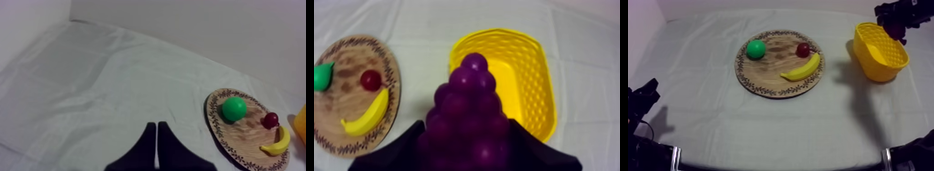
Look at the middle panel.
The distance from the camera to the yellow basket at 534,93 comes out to 35.0 cm.
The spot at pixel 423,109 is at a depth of 36.5 cm.
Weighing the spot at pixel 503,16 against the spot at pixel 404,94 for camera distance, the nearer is the spot at pixel 404,94.
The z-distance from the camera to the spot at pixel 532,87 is 35.4 cm.
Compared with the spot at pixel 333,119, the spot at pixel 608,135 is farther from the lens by 6.0 cm.
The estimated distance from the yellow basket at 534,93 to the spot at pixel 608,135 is 30.4 cm.
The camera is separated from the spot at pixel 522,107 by 38.2 cm.
